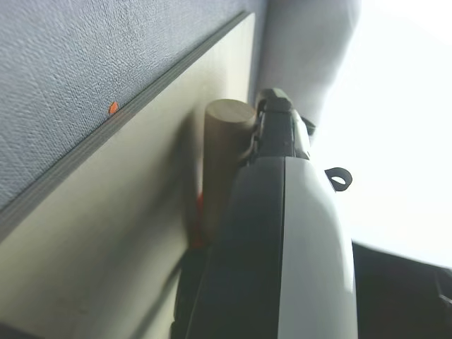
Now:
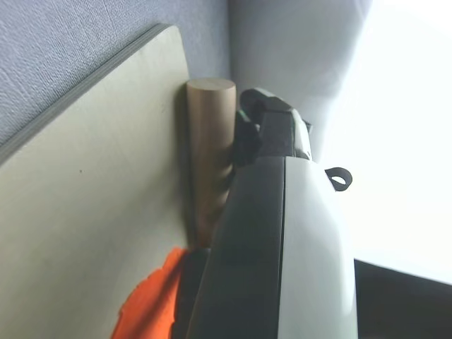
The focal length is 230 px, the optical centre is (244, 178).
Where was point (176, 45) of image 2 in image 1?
[251, 25]
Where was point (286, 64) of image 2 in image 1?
[300, 57]
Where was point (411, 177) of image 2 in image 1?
[384, 155]
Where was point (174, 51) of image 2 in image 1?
[250, 28]
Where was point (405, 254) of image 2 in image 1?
[379, 232]
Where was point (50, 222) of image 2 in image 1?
[211, 87]
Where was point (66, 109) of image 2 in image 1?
[225, 35]
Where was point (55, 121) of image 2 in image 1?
[222, 38]
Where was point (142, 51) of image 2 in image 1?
[243, 22]
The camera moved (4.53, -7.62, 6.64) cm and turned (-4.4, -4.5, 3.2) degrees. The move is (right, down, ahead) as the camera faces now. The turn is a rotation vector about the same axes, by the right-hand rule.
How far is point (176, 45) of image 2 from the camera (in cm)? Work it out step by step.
In image 1: (251, 25)
Lens distortion: small
With the camera's turn undone = (251, 25) rotated by (4.4, 4.5, -3.2) degrees = (260, -3)
Shift in x = 260 - 176 = 84 px
Pixels from centre = 260 - 244 = 16 px
Depth = (focal length × move right - pixels from centre × move ahead) / shift = (230 × 4.53 - 16 × 6.64) / 84 = (1041.9 - 106.24) / 84 = 935.66 / 84 = 11.1 cm
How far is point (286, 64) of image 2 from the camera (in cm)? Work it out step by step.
In image 1: (300, 57)
Lens distortion: small
With the camera's turn undone = (300, 57) rotated by (4.4, 4.5, -3.2) degrees = (315, 27)
Shift in y = 27 - 64 = -37 px
Pixels from centre = 27 - 178 = -151 px
Depth = (focal length × move down - pixels from centre × move ahead) / shift = (230 × (-7.62) - (-151) × 6.64) / (-37) = (-1752.6 - (-1002.64)) / (-37) = -749.96 / (-37) = 20.3 cm
